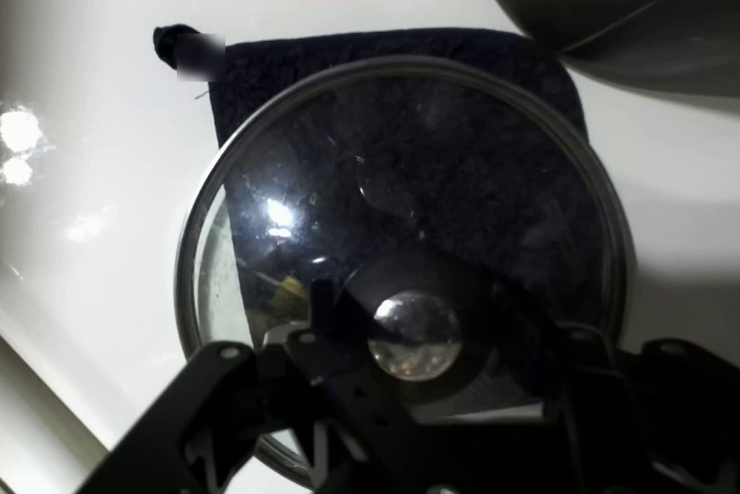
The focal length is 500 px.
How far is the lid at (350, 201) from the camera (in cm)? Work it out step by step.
Physical span ~ 17.0 cm
Edge pixels: (192, 208), (613, 192)
Span in the image = sqrt((613 - 192)**2 + (208 - 192)**2) = 421 px
Distance = focal length * physical span / span in the image = 500 * 17.0 / 421 = 20.2 cm
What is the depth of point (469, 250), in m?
0.208
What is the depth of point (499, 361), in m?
0.173
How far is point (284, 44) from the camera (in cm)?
20.5
